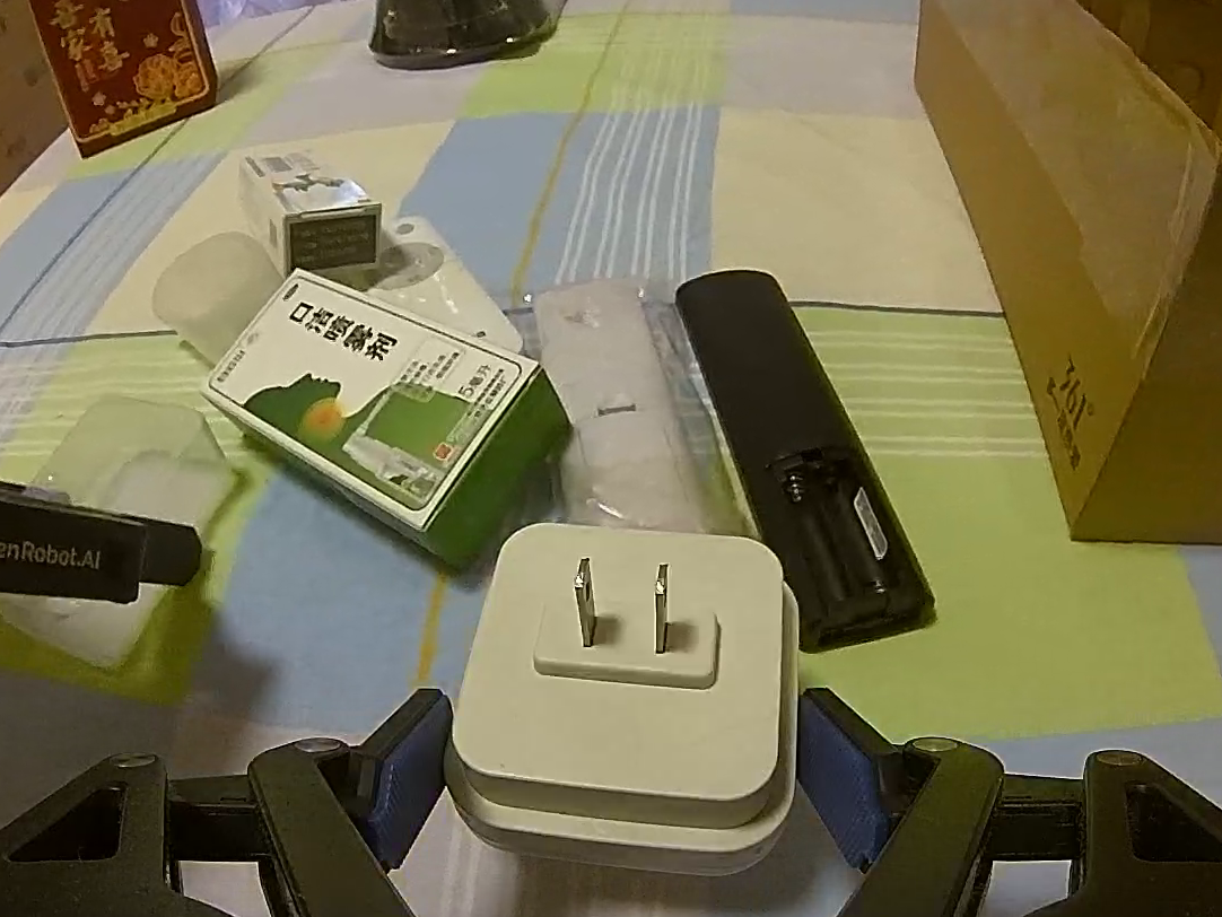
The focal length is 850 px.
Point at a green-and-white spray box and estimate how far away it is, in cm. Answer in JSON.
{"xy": [385, 411], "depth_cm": 22.9}
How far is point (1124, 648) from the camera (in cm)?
20.3
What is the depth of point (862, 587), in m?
0.212
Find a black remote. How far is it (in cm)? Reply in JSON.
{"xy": [797, 457], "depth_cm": 23.9}
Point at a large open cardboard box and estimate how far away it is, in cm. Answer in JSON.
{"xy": [1192, 230], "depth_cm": 14.7}
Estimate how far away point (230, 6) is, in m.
1.284
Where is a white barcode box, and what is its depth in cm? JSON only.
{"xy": [312, 207], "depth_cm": 28.1}
